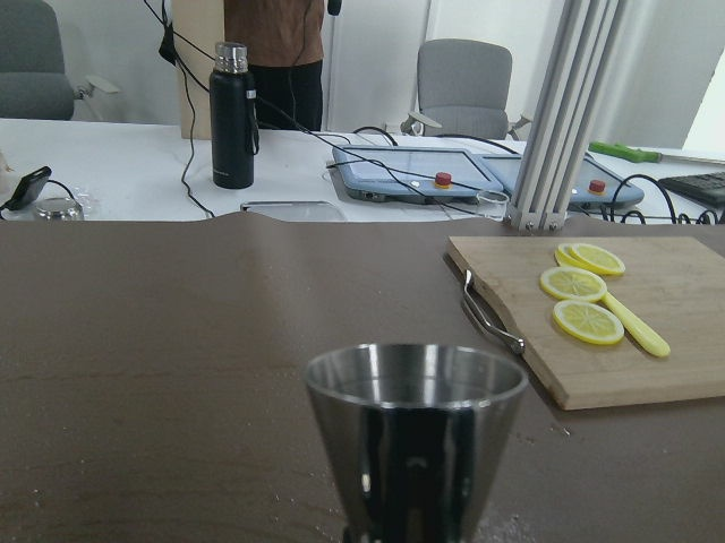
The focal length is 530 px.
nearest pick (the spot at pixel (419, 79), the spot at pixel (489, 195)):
The spot at pixel (489, 195)
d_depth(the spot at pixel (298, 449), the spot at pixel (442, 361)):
5.2 inches
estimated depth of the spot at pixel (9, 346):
14.7 inches
